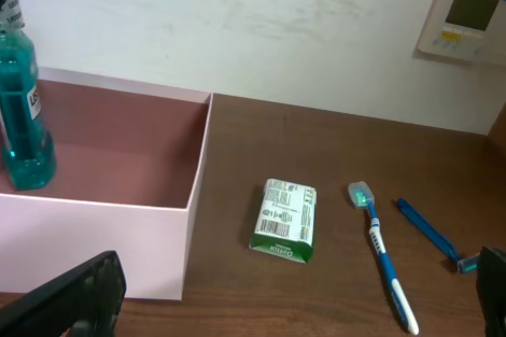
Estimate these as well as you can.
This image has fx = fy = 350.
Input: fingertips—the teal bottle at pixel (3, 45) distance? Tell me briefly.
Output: The gap is 29.7 cm.
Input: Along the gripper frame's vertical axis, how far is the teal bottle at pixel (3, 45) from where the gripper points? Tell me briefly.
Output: You'd move 2.8 cm up.
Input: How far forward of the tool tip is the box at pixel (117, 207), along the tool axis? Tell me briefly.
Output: 10.1 cm in the pointing direction.
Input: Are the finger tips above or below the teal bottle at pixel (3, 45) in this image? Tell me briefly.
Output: The finger tips appear below the teal bottle at pixel (3, 45) in the image.
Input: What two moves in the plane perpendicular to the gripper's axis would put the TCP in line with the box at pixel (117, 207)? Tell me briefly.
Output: Go 10.4 cm to the left and 5.1 cm down.
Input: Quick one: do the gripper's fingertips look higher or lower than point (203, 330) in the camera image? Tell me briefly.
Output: In the camera image, the gripper's fingertips appear higher than point (203, 330).
